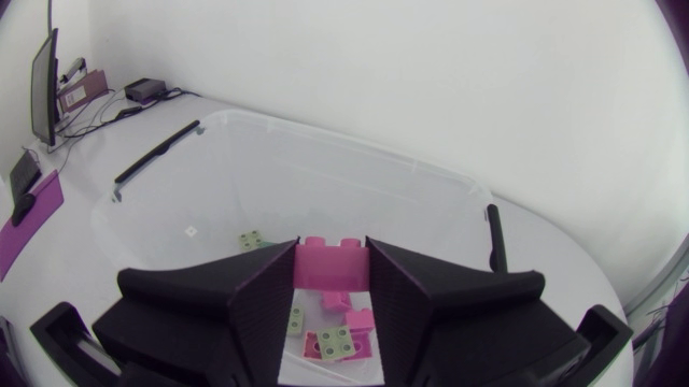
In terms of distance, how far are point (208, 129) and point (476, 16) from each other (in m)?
0.44

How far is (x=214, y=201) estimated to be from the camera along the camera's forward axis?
10.04 inches

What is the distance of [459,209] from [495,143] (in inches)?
12.43

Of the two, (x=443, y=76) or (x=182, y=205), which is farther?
(x=443, y=76)

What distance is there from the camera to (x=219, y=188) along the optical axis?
0.840 ft

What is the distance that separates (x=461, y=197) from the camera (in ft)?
0.64

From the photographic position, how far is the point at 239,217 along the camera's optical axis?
30.2 cm

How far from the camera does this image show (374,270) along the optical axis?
8.9cm

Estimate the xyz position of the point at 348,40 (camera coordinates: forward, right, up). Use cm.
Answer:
(43.4, 2.7, 28.3)

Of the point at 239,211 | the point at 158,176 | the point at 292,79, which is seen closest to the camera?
the point at 158,176

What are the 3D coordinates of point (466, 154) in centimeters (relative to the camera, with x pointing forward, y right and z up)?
(45.8, 27.6, 5.6)

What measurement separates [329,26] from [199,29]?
1.505 feet

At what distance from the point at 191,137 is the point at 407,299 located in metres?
0.23

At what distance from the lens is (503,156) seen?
0.42 metres

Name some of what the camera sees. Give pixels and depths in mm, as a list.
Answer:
- pink studded brick [331,264]: 97 mm

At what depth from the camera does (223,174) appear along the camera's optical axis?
25.8 centimetres

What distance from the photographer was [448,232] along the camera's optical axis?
21.2 centimetres

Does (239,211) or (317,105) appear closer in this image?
(239,211)
